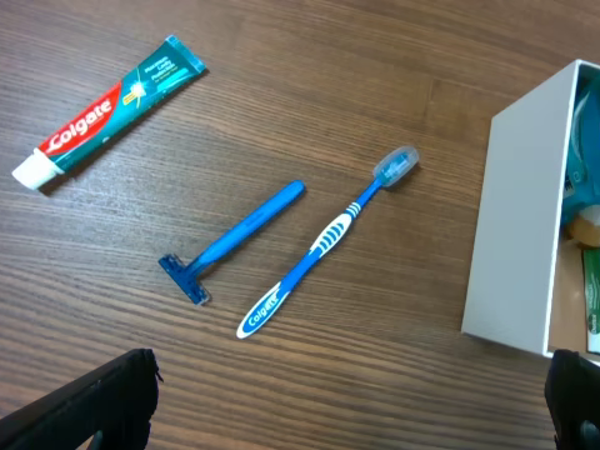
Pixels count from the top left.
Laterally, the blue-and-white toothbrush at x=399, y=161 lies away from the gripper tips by 1.4 inches right.
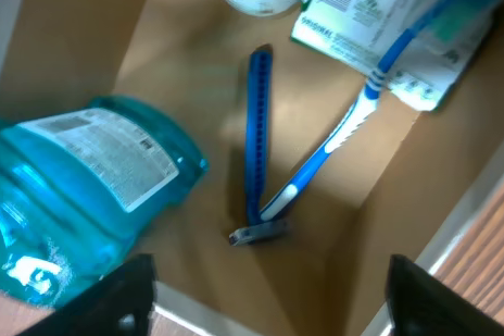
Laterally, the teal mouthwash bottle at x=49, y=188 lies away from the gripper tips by 2.8 inches left.
